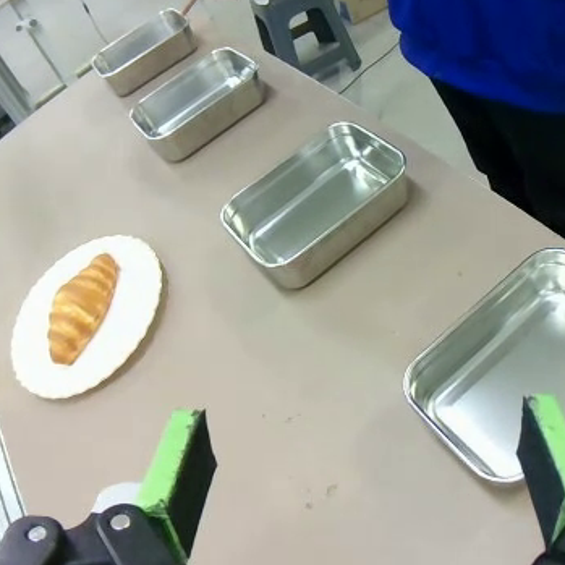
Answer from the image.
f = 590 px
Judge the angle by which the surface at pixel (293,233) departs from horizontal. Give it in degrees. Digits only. 3
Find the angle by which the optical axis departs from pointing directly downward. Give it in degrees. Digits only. 41
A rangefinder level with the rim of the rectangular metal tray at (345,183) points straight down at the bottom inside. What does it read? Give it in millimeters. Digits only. 51
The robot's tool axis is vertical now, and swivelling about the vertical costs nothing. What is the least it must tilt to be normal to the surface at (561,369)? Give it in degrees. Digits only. 1
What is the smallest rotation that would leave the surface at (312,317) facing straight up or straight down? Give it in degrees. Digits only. 0
